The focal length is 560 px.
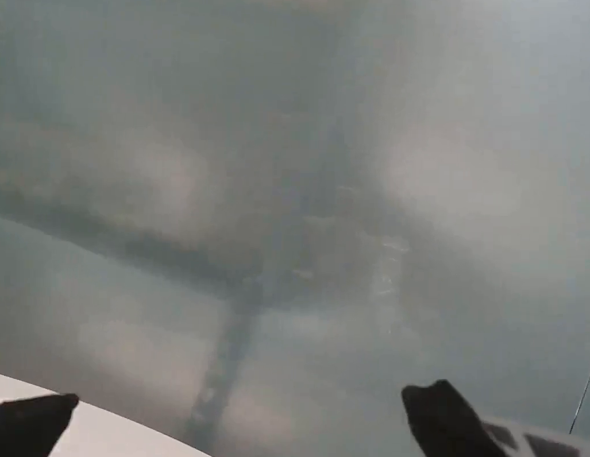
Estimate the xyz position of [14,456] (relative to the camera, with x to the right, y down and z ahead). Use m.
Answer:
(-0.047, 0.038, 0.086)

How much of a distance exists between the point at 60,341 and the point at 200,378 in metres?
0.24

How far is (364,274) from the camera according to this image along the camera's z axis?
762mm

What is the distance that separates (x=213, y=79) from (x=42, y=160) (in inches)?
12.39

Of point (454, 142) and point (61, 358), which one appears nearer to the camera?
point (454, 142)

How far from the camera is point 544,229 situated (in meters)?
0.72

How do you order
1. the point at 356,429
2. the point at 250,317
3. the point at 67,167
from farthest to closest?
the point at 67,167, the point at 250,317, the point at 356,429

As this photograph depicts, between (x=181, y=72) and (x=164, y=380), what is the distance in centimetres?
47.5

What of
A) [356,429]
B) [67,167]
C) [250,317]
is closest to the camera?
[356,429]

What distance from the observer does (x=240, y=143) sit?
0.83 m

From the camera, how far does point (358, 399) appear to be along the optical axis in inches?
28.93

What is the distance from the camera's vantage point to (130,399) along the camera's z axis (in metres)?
0.80

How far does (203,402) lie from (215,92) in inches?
18.34

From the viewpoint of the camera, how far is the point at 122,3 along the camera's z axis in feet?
2.97

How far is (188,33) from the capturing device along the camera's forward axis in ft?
2.87

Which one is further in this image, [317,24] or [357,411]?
[317,24]

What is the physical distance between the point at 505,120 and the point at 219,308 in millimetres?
467

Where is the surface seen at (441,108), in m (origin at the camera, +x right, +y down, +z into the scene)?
(0.202, -0.166, 0.779)

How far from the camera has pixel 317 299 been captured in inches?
30.29

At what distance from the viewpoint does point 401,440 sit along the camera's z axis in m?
0.71

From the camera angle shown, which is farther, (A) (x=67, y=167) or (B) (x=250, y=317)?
(A) (x=67, y=167)

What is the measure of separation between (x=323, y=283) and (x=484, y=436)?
0.68 m

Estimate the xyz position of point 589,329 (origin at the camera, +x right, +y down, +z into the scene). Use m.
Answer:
(0.366, 0.122, 0.689)
